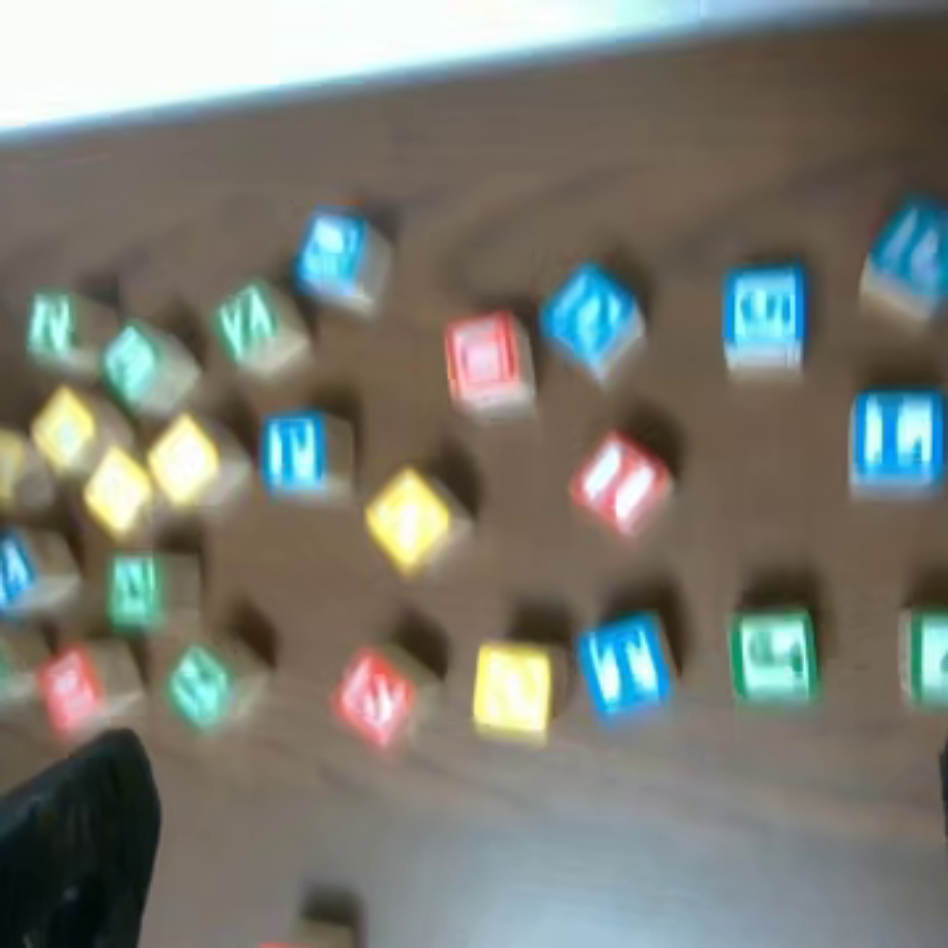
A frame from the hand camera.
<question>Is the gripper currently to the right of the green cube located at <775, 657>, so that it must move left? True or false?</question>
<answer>false</answer>
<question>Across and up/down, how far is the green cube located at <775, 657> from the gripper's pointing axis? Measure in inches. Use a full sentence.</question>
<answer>To center the green cube located at <775, 657> on the tool axis, the gripper moves 3.6 inches to the right and 4.8 inches down.</answer>
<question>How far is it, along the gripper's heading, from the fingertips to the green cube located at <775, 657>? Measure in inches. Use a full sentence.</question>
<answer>Counting only the direction the gripper points, the green cube located at <775, 657> is ahead of the jaw tips by 7.3 inches.</answer>
